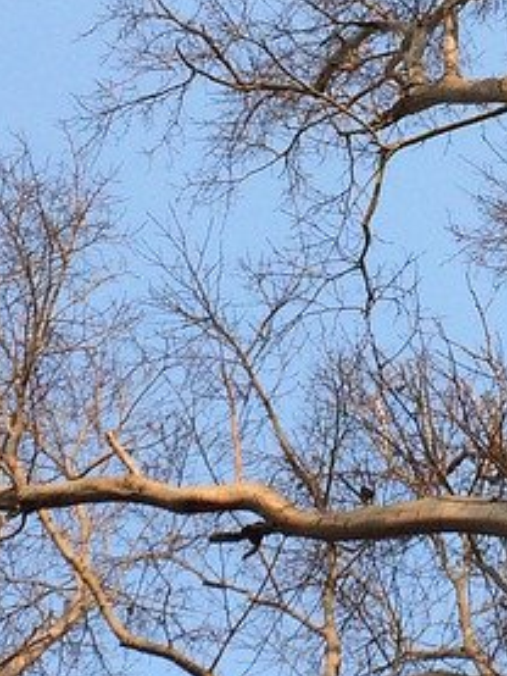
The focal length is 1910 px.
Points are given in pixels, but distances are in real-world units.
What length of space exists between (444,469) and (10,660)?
11.6ft

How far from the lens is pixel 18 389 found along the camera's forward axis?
7.80 m

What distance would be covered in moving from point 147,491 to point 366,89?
9.00ft

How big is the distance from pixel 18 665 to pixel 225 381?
2.82 meters

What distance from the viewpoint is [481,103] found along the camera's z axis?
23.9 ft

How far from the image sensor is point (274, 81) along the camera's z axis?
23.8 feet

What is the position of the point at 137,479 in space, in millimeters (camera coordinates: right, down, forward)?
(-318, 389, 5312)

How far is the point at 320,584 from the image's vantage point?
6.92m

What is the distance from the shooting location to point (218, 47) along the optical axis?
689cm

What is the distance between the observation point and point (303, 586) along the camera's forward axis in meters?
6.94

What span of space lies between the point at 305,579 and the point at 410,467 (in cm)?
63

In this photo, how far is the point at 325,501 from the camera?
5957 mm

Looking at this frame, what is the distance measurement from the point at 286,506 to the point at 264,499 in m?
0.07

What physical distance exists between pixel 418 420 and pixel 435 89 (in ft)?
4.87

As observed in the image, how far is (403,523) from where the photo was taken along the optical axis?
5.15 metres

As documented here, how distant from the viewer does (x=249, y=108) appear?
7377 mm

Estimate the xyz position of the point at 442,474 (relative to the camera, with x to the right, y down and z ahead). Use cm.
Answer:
(62, 44, 623)

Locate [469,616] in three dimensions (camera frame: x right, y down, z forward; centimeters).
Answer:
(81, 104, 716)
